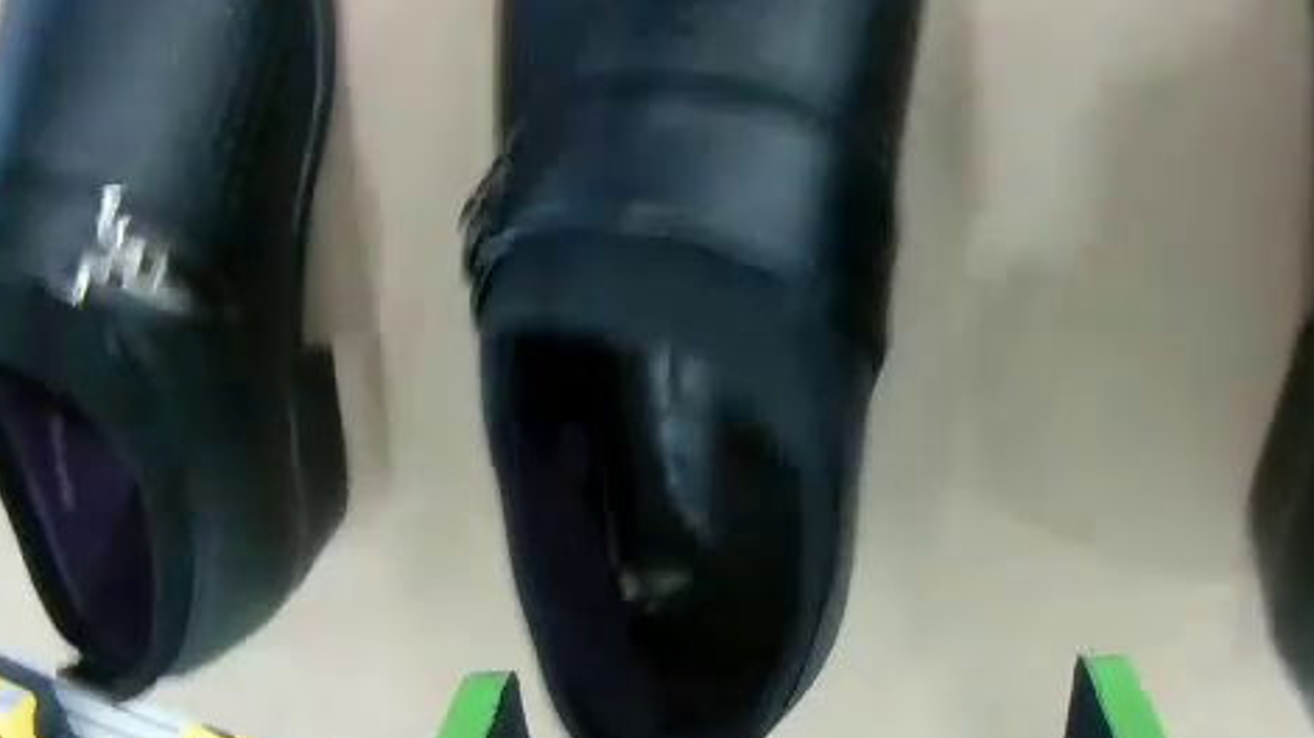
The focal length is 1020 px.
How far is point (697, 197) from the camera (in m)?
0.145
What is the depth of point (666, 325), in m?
0.142
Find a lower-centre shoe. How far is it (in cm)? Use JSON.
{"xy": [680, 225], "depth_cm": 14.3}
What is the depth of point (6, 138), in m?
0.177
